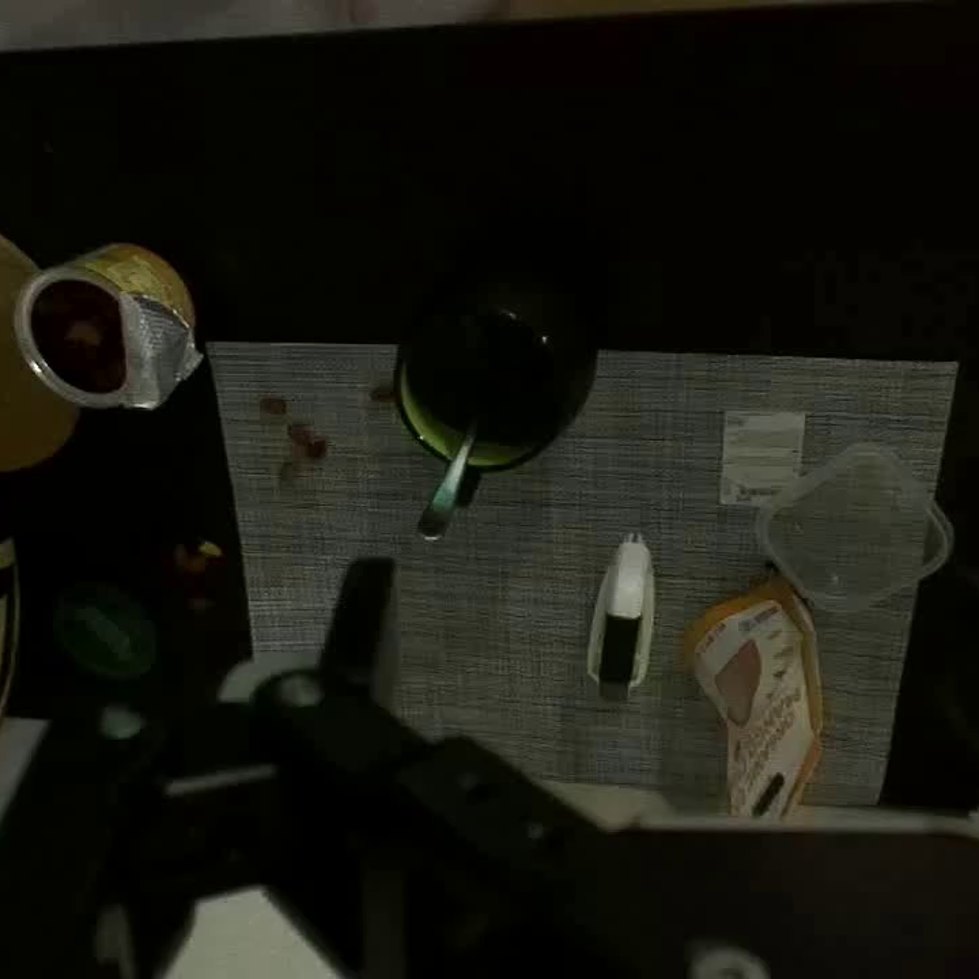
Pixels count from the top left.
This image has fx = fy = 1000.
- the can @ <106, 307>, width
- 4.2 in
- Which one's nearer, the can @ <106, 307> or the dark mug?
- The dark mug
